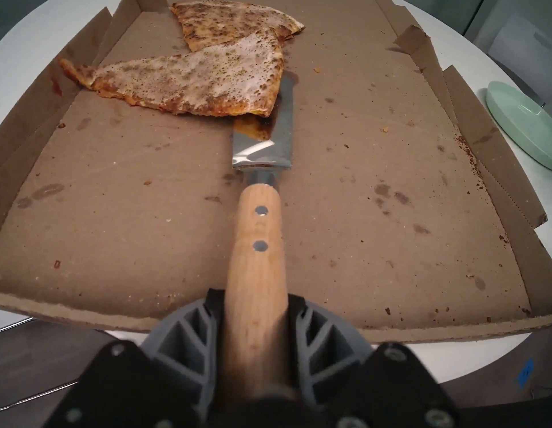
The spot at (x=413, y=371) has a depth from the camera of 7 centimetres.
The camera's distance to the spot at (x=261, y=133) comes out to 21 centimetres.
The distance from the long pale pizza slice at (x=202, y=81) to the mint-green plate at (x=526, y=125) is 49 centimetres.
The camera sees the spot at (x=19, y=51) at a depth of 27 centimetres.
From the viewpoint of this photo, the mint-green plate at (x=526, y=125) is 39 centimetres away.
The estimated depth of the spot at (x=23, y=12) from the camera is 49 centimetres.
